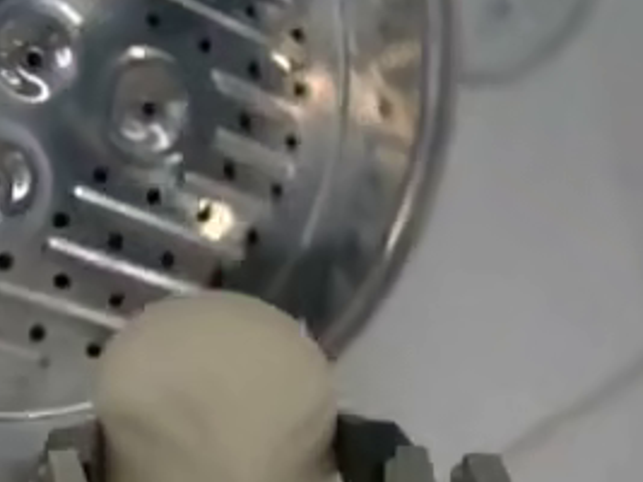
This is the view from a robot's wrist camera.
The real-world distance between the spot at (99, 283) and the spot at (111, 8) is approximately 0.11 m.
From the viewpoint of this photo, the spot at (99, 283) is 0.32 m away.
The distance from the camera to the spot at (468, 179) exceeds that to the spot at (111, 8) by 0.28 m.
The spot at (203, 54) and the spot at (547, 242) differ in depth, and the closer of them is the spot at (203, 54).
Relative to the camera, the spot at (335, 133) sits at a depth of 0.36 m.
